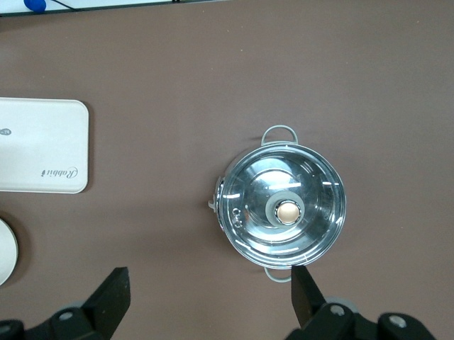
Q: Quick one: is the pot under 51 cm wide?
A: yes
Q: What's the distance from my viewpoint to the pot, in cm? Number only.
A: 48.3
